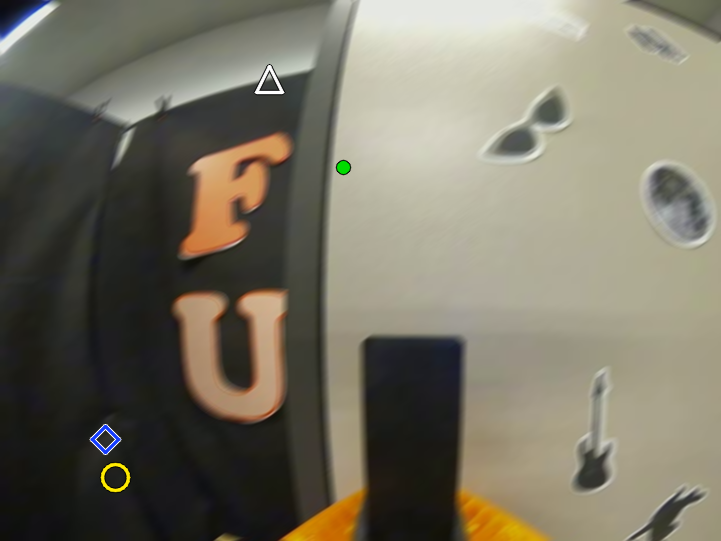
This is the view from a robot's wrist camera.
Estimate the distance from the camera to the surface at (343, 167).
0.203m
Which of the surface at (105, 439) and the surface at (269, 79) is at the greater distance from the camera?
The surface at (269, 79)
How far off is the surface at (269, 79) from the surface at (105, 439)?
1.142m
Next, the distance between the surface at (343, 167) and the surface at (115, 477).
1.010m
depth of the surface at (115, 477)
0.669m
